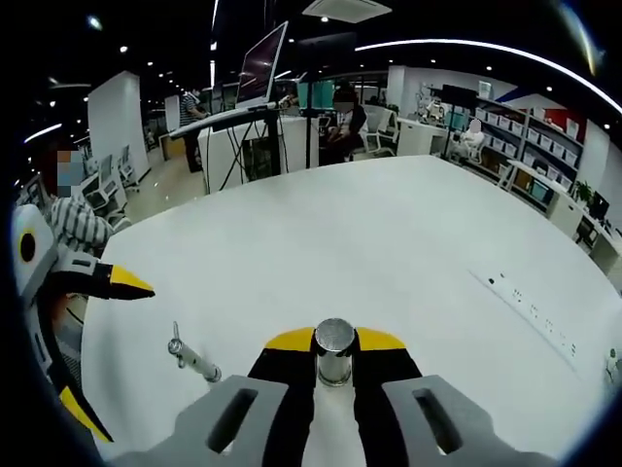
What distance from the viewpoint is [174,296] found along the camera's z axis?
0.194 m

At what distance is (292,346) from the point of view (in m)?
0.088

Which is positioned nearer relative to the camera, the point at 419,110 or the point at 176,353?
the point at 176,353

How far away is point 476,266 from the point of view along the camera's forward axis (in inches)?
9.56

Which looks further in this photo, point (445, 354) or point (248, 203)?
point (248, 203)

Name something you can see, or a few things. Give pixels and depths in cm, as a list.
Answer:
- white table [389,225]: 32.1 cm
- short polished steel pin [334,366]: 10.2 cm

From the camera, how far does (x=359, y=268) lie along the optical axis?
0.802 ft

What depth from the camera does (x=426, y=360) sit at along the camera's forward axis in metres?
0.148

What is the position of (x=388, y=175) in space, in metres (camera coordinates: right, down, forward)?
(0.171, -0.165, 0.510)

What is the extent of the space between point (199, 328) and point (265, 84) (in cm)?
51.0

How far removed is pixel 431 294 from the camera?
21.0 cm

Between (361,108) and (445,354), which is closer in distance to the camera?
(445,354)

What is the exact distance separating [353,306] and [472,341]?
140mm

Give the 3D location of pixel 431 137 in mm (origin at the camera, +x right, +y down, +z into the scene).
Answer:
(1784, -1668, 2798)

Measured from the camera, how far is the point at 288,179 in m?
0.463

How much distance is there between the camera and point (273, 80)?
1.223 ft

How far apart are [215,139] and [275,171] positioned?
120.1 centimetres

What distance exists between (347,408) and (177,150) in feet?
17.156
